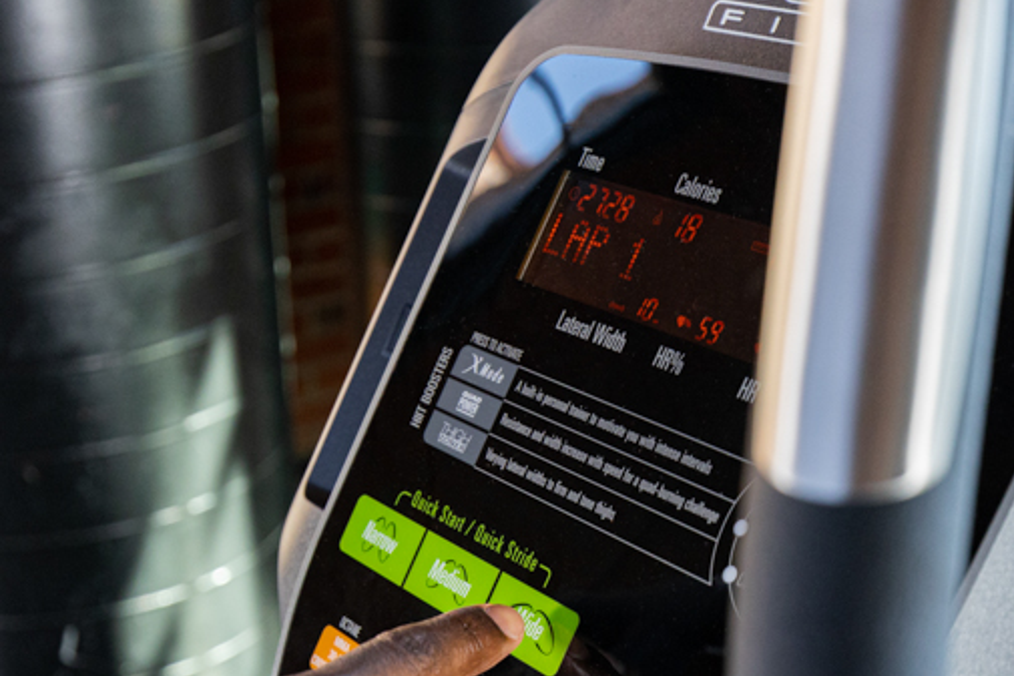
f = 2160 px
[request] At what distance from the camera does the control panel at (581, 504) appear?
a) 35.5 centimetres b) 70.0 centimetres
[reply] b
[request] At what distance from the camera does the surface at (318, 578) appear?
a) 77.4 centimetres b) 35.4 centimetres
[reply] a
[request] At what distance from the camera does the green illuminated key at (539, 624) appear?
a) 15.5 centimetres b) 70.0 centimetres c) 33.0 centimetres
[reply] b
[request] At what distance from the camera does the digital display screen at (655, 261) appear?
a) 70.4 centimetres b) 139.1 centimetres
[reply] a
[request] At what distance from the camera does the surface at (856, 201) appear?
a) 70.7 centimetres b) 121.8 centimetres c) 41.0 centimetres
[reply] c
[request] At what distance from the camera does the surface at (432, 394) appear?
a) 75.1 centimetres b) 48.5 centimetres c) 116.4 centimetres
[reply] a
